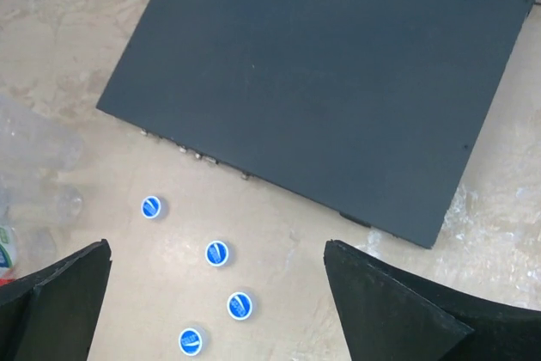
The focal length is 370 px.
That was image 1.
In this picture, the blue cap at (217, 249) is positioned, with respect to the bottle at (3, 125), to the right.
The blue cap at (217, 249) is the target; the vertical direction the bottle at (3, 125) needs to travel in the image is down.
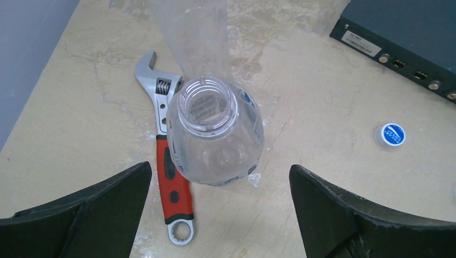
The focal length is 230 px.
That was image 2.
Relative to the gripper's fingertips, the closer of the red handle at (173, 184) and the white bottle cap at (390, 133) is the red handle.
